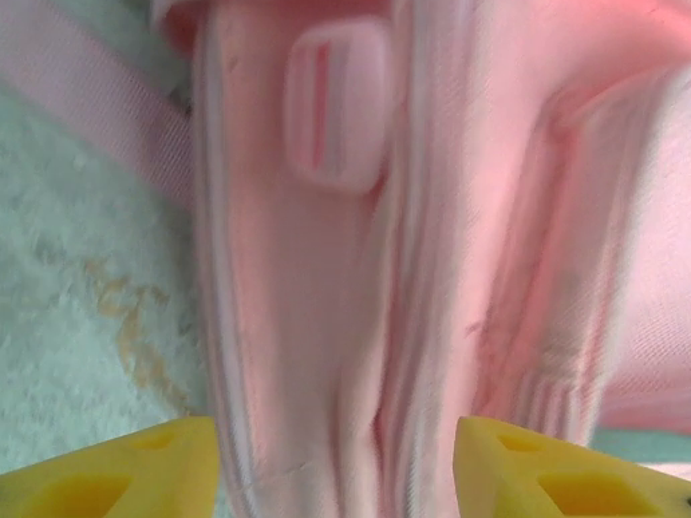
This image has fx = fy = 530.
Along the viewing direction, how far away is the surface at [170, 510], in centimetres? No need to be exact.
Approx. 7 cm.
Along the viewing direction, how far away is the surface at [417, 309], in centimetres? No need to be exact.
Approx. 12 cm.
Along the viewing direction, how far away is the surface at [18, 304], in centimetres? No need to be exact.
Approx. 14 cm.
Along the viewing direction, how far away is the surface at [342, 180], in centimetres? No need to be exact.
Approx. 11 cm.
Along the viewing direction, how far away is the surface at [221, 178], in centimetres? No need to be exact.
Approx. 12 cm.
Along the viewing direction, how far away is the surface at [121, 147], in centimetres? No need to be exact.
Approx. 15 cm.
